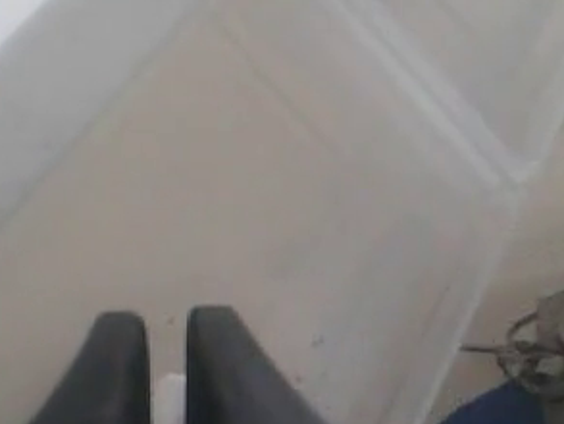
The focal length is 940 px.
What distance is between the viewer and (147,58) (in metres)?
0.153

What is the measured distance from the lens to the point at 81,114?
14.3cm

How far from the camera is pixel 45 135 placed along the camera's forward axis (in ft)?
0.452

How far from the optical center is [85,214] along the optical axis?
14.3cm

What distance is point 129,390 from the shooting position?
0.094 meters

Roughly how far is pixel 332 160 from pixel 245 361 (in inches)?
3.55

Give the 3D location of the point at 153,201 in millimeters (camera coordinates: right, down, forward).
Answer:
(-21, -2, 153)

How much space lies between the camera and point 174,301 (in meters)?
0.155

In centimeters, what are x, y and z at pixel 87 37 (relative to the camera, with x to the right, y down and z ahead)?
(-3.0, -2.7, 14.5)

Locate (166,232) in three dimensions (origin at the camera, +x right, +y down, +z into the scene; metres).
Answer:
(-0.019, 0.003, 0.155)

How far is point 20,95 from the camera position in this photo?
13.5 cm

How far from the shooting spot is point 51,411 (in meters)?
0.088

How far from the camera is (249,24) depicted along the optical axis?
0.562 ft
